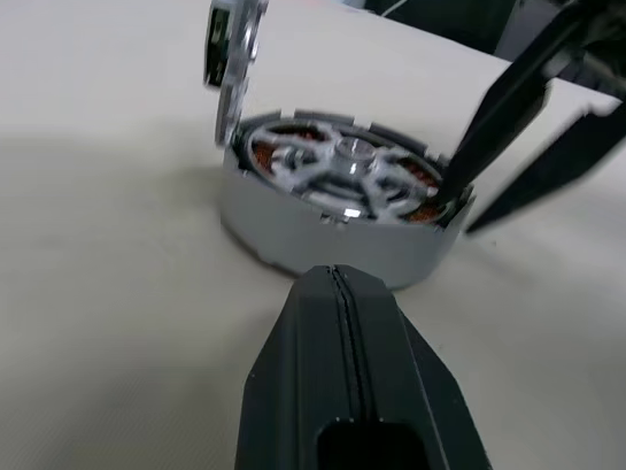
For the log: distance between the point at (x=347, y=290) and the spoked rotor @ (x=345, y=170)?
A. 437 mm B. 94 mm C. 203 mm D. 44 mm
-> B.
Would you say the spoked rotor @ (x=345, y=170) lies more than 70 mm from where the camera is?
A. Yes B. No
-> A.
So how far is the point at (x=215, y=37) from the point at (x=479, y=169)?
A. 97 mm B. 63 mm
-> A.
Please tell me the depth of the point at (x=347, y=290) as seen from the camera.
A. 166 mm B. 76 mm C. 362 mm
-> B.
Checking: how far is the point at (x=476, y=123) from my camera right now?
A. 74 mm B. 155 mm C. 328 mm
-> B.
